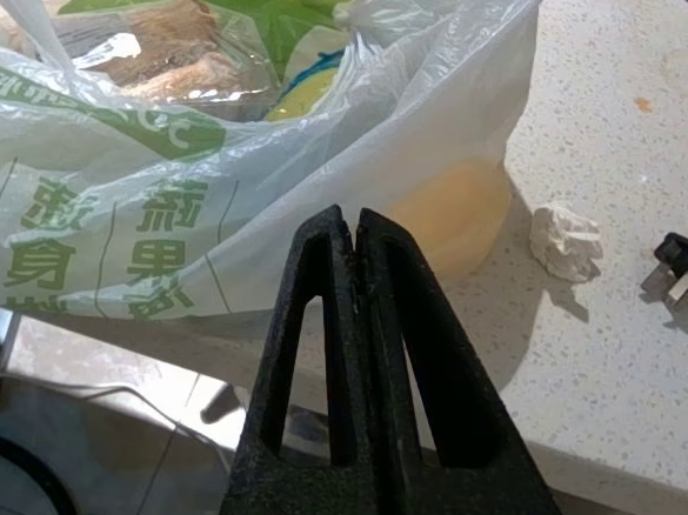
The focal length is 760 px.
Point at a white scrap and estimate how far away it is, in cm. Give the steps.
Location: (563, 232)
Edges: (529, 237), (601, 248)
Size in pixels = √((601 − 529)² + (248 − 237)²) = 73 px
Real size ≈ 3.9 cm
Depth = focal length × real size / size in pixels = 760 × 3.9 / 73 = 40.6 cm
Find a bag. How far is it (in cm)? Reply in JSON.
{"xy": [78, 200], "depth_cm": 31.6}
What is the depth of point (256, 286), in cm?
30.5
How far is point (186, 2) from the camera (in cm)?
46.1
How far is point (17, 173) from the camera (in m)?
0.307
